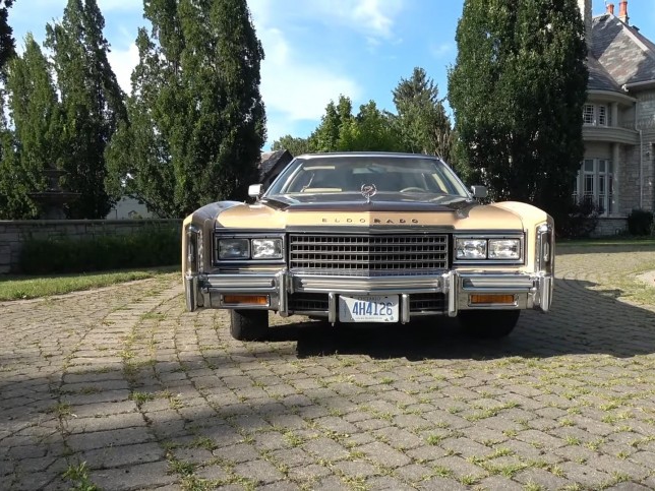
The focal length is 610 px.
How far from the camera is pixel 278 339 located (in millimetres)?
5608

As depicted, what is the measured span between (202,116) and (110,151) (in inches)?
165

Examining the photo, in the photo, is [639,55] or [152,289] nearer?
[152,289]

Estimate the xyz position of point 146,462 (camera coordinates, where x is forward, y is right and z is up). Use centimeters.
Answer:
(290, -84, -101)

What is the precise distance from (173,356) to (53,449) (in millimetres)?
1949

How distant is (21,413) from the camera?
3.66 m

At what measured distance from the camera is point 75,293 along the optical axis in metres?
9.35

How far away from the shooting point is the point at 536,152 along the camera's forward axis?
58.1 feet

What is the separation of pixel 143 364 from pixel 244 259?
1.12m

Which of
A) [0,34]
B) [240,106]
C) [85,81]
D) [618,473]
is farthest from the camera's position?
[85,81]

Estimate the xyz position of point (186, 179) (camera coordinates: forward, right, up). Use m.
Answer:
(17.59, -3.98, 1.88)

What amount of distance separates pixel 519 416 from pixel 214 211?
2.83 meters

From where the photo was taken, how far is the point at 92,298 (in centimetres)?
878

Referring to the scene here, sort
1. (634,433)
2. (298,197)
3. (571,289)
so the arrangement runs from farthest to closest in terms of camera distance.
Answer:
(571,289)
(298,197)
(634,433)

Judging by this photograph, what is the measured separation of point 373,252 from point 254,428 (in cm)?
160

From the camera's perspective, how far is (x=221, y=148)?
56.1 feet

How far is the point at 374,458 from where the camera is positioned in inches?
113

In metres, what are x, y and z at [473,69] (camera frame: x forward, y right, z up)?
(18.05, 4.39, 5.29)

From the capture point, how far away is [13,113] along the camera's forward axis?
23260 millimetres

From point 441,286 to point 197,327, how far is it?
290cm

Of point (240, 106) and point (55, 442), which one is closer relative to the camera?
point (55, 442)

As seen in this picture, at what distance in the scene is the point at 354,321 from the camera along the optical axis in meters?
4.37

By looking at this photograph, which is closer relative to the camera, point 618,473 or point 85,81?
point 618,473
